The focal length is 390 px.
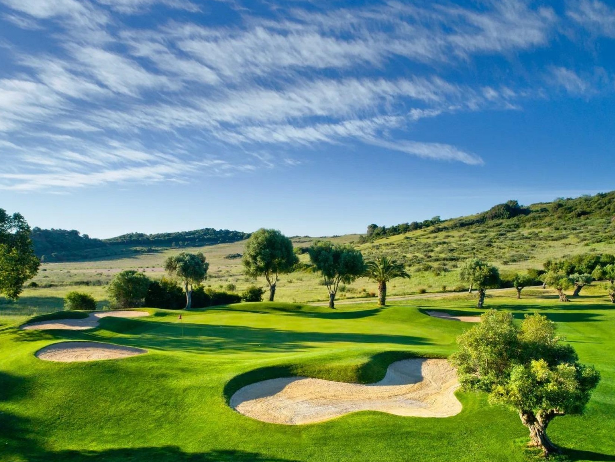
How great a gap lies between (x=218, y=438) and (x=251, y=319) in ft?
77.1

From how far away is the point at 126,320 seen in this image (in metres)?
34.5

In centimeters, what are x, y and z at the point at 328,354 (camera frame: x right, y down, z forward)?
(122, 715, 2276)

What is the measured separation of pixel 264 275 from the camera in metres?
56.3

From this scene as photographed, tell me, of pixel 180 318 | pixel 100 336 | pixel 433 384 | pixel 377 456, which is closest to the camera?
pixel 377 456

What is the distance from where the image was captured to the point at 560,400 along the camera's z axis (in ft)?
41.3

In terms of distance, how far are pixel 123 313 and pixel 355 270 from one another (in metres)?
27.3

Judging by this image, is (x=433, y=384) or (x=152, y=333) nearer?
(x=433, y=384)

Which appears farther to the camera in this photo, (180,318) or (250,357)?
(180,318)

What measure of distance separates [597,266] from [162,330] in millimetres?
63367

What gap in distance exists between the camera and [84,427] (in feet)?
50.5

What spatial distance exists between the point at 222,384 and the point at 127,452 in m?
5.28

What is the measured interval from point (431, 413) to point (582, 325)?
28.0 metres

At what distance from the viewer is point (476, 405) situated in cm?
1784

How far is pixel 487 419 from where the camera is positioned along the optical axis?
1673 cm

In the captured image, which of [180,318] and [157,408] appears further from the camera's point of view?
[180,318]

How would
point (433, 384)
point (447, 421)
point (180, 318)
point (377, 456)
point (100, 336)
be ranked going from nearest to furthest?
point (377, 456), point (447, 421), point (433, 384), point (100, 336), point (180, 318)

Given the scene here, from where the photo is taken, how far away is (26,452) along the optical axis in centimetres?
1369

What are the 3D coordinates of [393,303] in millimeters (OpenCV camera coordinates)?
(11861, 10093, 54652)

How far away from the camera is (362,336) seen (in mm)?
31626

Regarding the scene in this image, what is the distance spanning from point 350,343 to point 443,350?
20.9ft

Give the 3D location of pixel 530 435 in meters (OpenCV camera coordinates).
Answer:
(8.33, 7.67, 14.91)

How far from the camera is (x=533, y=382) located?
13.0 metres
